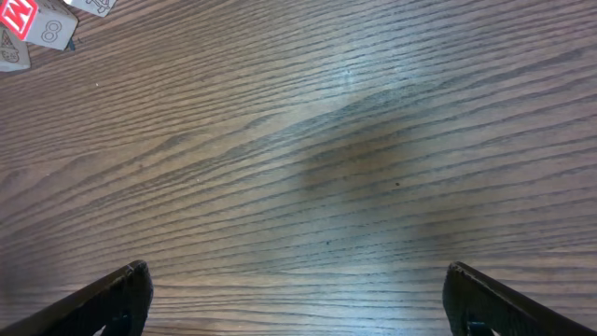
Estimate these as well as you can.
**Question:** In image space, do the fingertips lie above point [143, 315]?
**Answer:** yes

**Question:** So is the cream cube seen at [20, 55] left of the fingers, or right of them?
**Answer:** left

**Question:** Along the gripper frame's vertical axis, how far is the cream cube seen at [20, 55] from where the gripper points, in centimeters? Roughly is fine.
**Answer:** up: 5

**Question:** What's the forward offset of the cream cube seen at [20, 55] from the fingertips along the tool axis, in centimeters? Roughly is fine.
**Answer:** 20

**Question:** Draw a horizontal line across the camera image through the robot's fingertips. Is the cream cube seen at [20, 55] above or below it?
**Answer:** above

